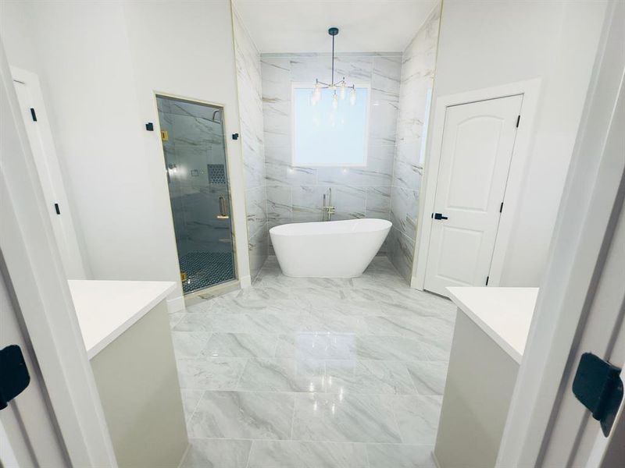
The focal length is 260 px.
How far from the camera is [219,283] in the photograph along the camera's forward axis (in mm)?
3174

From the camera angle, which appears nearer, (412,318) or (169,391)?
(169,391)

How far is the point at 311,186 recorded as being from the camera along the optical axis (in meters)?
4.21

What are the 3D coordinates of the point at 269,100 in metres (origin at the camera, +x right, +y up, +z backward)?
(-0.65, 2.00, -3.93)

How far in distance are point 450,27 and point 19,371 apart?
358 centimetres

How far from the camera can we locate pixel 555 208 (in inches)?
87.0

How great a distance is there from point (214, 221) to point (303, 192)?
4.69 ft

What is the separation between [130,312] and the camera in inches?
38.3

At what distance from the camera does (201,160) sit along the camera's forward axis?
11.4ft

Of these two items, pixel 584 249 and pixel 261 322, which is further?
pixel 261 322

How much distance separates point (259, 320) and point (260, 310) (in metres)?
0.19

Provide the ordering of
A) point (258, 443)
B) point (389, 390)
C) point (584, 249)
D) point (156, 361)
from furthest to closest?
point (389, 390)
point (258, 443)
point (156, 361)
point (584, 249)

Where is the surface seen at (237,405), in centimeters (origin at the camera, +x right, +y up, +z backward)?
(-49, -112, -171)

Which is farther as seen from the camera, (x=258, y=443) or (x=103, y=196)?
(x=103, y=196)

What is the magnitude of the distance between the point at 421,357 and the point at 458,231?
1.44 meters

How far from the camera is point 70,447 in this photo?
0.54 meters

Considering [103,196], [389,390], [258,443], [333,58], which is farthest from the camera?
[333,58]

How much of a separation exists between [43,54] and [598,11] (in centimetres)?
414

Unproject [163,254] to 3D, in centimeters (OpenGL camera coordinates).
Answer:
(-144, -20, -254)

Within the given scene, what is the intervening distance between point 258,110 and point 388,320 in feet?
10.6

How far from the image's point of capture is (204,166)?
3.48 metres

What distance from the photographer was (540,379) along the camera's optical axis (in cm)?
53

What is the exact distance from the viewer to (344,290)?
10.7 ft
